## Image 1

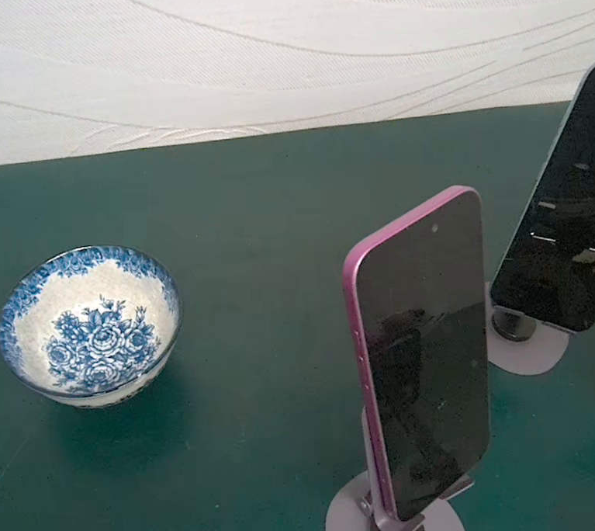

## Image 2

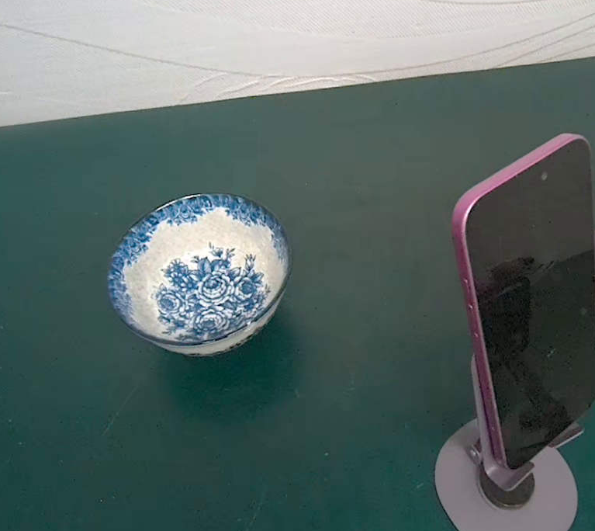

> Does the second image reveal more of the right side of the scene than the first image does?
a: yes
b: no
b
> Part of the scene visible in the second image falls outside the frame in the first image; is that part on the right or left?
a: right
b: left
b
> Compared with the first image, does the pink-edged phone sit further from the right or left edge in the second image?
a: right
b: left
b
